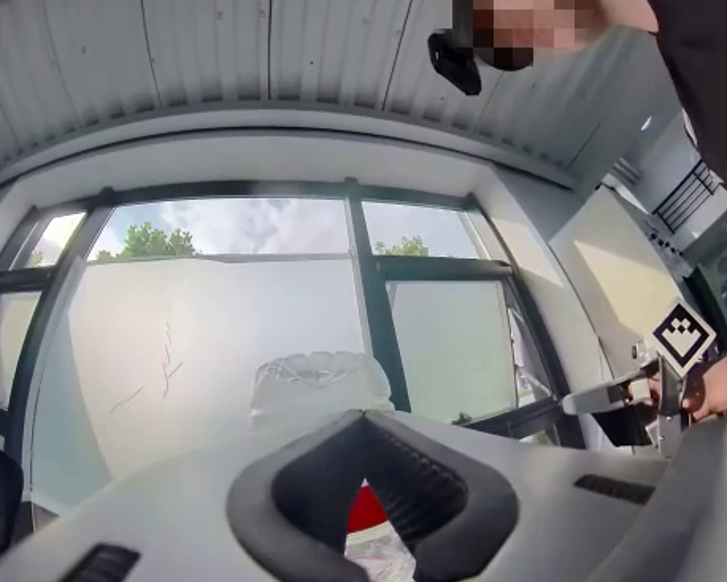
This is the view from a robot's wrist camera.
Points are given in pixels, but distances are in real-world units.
A straight line from the spot at pixel <254, 111> to the spot at pixel <294, 91> would be 29.5 cm long.
Along the optical axis, the spot at pixel <429, 202> lies beyond the spot at pixel <519, 359> by 39.5 cm.
The distance from the camera to the spot at pixel <389, 218> is 147.1 cm.
The actual distance between the spot at pixel <429, 202> and the spot at pixel <389, 218> is close to 34.5 cm.
The estimated depth of the spot at pixel <294, 91> from the camera is 115.8 cm.
